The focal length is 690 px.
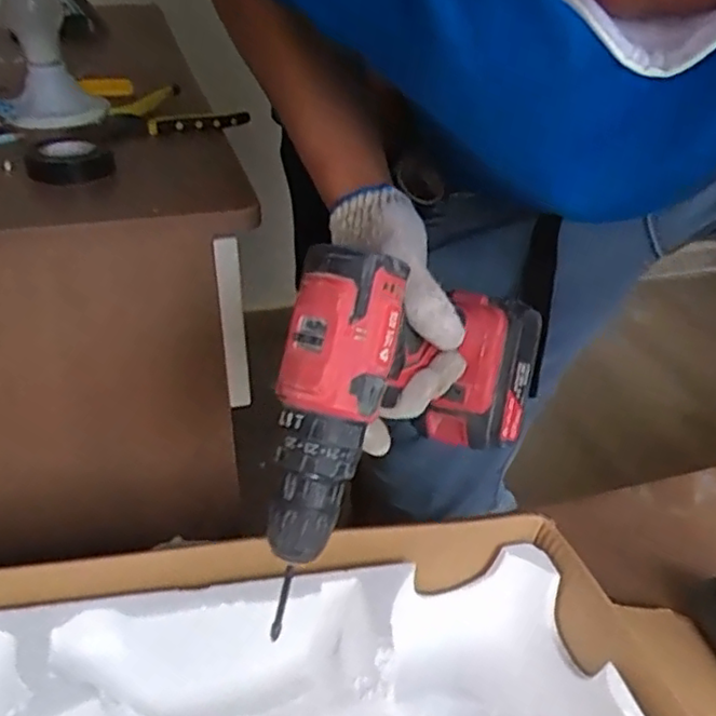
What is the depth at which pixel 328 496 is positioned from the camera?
14.19 inches

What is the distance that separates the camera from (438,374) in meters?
0.427

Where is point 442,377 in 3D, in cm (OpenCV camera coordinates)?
(5.2, 1.2, 42.9)

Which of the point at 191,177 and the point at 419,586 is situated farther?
the point at 191,177

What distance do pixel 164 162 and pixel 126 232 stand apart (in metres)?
0.148

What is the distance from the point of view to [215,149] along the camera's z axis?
2.176ft

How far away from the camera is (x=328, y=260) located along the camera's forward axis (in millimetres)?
354

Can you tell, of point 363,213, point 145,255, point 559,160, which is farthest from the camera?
point 145,255

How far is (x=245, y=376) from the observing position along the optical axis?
0.595 m

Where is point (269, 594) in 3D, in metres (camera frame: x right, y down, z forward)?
(-0.060, 0.161, 0.468)

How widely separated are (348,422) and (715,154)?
21.1 centimetres

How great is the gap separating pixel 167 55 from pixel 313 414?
3.194ft

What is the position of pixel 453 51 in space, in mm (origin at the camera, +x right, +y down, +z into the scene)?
(39, -127, 292)

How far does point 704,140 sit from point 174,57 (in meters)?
1.023

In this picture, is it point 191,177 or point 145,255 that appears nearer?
point 145,255

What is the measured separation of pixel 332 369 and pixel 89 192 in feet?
1.126

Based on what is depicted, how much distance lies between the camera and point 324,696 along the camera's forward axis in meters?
0.475

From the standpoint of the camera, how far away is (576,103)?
304 mm

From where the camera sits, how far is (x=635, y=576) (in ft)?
2.547

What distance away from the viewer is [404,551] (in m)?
0.525

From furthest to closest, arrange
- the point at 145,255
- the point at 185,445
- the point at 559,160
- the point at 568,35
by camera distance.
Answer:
1. the point at 185,445
2. the point at 145,255
3. the point at 559,160
4. the point at 568,35

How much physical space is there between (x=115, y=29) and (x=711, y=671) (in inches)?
43.71

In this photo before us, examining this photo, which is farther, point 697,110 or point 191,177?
point 191,177
